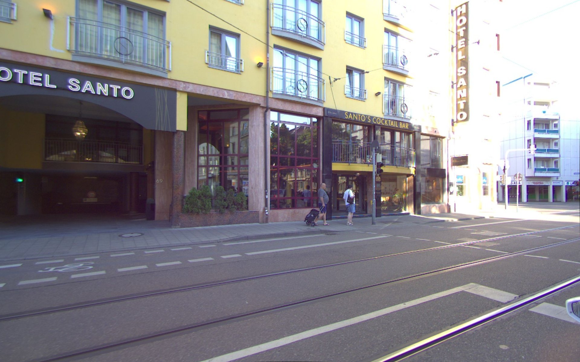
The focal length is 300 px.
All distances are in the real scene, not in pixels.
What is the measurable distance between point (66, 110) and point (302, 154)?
11.6 metres

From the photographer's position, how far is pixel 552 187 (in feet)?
168

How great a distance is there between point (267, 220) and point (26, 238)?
767cm

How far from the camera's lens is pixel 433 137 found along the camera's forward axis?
20.1 metres

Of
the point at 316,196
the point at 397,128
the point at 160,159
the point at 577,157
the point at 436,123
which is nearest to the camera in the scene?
the point at 316,196

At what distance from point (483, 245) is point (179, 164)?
10.1 meters

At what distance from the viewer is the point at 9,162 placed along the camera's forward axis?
13711 mm

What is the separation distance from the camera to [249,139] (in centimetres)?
1278

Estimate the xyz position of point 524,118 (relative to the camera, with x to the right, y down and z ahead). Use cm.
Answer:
(3547, -949, 4544)

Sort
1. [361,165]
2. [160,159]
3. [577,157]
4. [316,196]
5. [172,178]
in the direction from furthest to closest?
[577,157] > [361,165] > [160,159] > [316,196] > [172,178]

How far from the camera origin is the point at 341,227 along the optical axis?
39.2 feet

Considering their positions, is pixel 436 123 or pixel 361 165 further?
pixel 436 123

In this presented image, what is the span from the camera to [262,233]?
10.1 meters

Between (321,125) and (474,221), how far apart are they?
8450mm

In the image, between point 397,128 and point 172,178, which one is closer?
point 172,178

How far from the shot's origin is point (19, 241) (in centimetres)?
799

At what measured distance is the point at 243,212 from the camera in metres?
12.4

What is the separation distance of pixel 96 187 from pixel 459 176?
1206 inches

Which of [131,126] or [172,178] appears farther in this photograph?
[131,126]

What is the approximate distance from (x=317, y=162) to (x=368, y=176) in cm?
358

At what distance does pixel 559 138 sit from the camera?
4639 cm

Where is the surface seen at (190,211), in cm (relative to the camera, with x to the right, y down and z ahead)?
(-385, 102, 1129)

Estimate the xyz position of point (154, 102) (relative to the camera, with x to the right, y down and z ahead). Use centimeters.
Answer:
(-491, -276, 1061)
